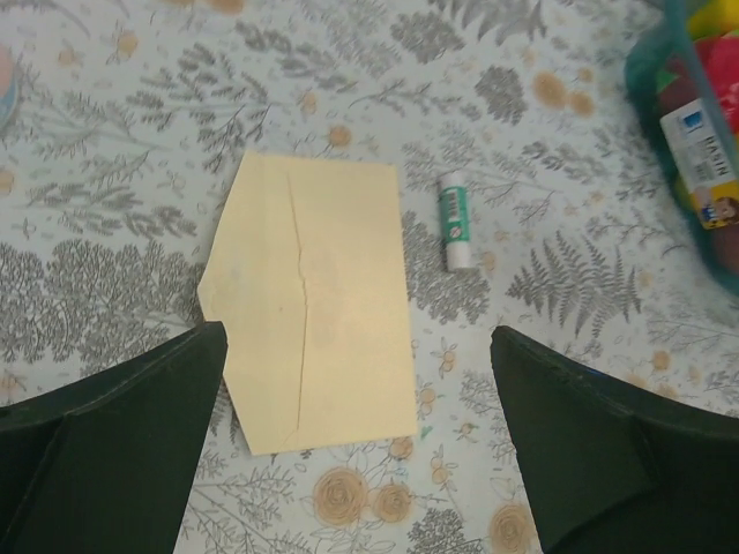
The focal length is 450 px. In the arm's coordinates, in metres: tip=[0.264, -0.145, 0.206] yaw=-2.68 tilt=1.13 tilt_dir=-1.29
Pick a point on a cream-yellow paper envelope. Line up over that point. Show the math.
Cream-yellow paper envelope: pixel (304, 282)
Spot straight below the gripper: (262, 360)
Offset right in the image ~ 0.028 m
Offset up in the image ~ 0.059 m
Image right, in the arm's axes = (cos(yaw), sin(yaw)) = (cos(-2.68), sin(-2.68)) = (-0.895, -0.445)
Image up, in the arm's axes = (-sin(yaw), cos(yaw)) = (0.445, -0.895)
Move = offset right * image right + offset up * image up = 0.028 * (-0.895, -0.445) + 0.059 * (0.445, -0.895) = (0.001, -0.065) m
Target = tip + move = (0.264, -0.145) + (0.001, -0.065) = (0.265, -0.210) m
Distance to move = sqrt(0.001**2 + (-0.065)**2) = 0.065 m
Lined up already (within 0.02 m)? 0.065 >= 0.02, so no
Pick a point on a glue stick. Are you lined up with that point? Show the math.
Glue stick: pixel (453, 195)
Spot straight below the gripper: (262, 360)
Offset right in the image ~ 0.146 m
Offset up in the image ~ 0.138 m
Image right, in the arm's axes = (cos(yaw), sin(yaw)) = (cos(-2.68), sin(-2.68)) = (-0.895, -0.445)
Image up, in the arm's axes = (-sin(yaw), cos(yaw)) = (0.445, -0.895)
Move = offset right * image right + offset up * image up = 0.146 * (-0.895, -0.445) + 0.138 * (0.445, -0.895) = (-0.069, -0.188) m
Target = tip + move = (0.264, -0.145) + (-0.069, -0.188) = (0.195, -0.333) m
Distance to move = sqrt((-0.069)**2 + (-0.188)**2) = 0.200 m
Lined up (within 0.02 m)? 0.200 >= 0.02, so no
